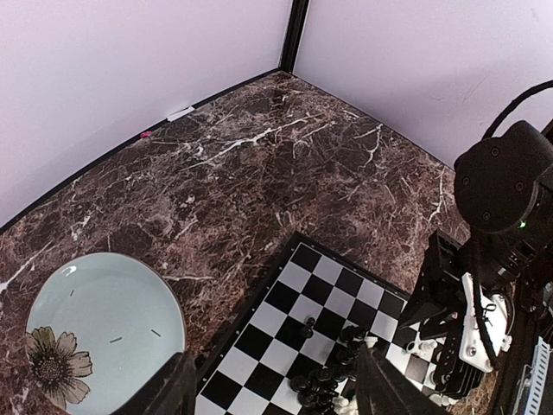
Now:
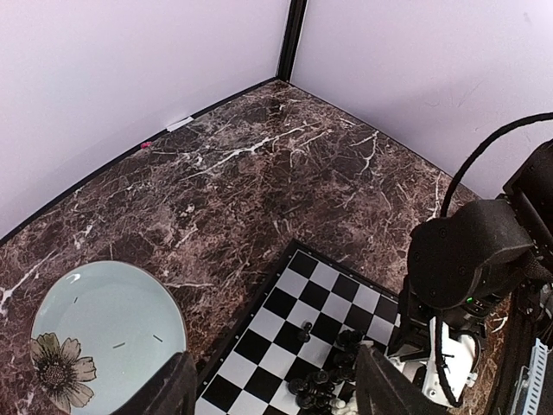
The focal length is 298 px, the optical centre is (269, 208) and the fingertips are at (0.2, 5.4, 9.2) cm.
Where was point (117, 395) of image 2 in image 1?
[113, 392]
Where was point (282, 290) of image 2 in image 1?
[284, 284]
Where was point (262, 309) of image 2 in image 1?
[263, 304]
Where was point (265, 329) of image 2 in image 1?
[267, 324]
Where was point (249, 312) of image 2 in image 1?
[250, 307]
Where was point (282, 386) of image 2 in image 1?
[283, 384]
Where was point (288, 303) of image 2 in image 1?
[290, 297]
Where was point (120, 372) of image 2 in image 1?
[117, 367]
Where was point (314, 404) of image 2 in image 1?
[316, 402]
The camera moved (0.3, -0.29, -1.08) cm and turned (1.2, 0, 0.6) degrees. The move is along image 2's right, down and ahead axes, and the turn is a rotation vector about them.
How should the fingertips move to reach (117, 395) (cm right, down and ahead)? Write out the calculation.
Match in image 1: (113, 392)
Lens distortion: too large to triangulate
Depth ≈ 24.5 cm
Right of the camera ≈ -16.2 cm
Down from the camera ≈ 19.9 cm
From the fingertips = (right, down, depth) - fingertips = (-16.2, 19.9, 24.5) - (0.2, 5.4, 9.2) = (-16.4, 14.5, 15.3) cm
If I closed now, would that point be between the fingertips? no
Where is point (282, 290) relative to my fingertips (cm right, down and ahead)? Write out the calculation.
Match in image 1: (284, 284)
Lens distortion: small
With the camera's turn undone = (284, 284) rotated by (-1.2, 0, -0.6) degrees = (285, 291)
Disparity in x = 285 - 282 = 3 px, too small to triangulate
Depth ≈ 35.0 cm
Right of the camera ≈ 1.6 cm
Down from the camera ≈ 9.9 cm
From the fingertips = (right, down, depth) - fingertips = (1.6, 9.9, 35.0) - (0.2, 5.4, 9.2) = (1.4, 4.5, 25.8) cm
If I closed now, would that point be between the fingertips? no
